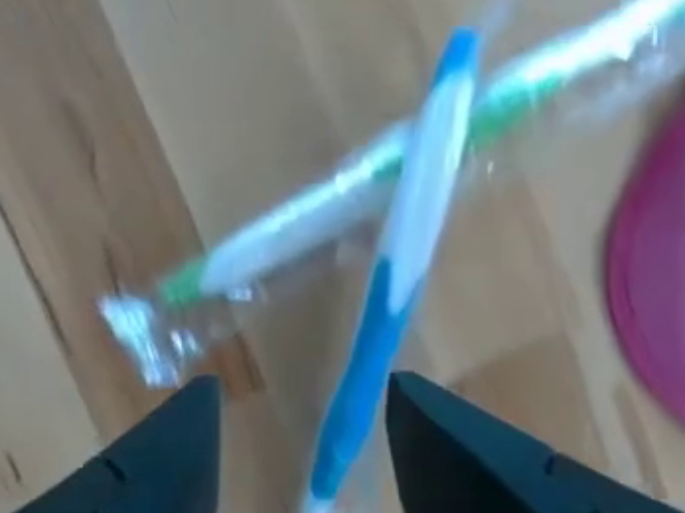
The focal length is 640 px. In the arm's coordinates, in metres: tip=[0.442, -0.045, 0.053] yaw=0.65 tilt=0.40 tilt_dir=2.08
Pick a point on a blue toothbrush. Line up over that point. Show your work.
Blue toothbrush: pixel (385, 306)
Where the gripper would land: (281, 362)
Error right in the image ≈ 0.021 m
Error up in the image ≈ 0.014 m
Image right, in the arm's axes = (cos(yaw), sin(yaw)) = (cos(0.65), sin(0.65)) = (0.796, 0.605)
Image up, in the arm's axes = (-sin(yaw), cos(yaw)) = (-0.605, 0.796)
Move = error right · image right + error up · image up = 0.021 · (0.796, 0.605) + 0.014 · (-0.605, 0.796) = (0.008, 0.024) m
New position = tip + move = (0.442, -0.045) + (0.008, 0.024) = (0.450, -0.021) m
Length of the move = √(0.008² + 0.024²) = 0.025 m
Lined up before moving (within 0.02 m)? 0.025 ≥ 0.02, so no
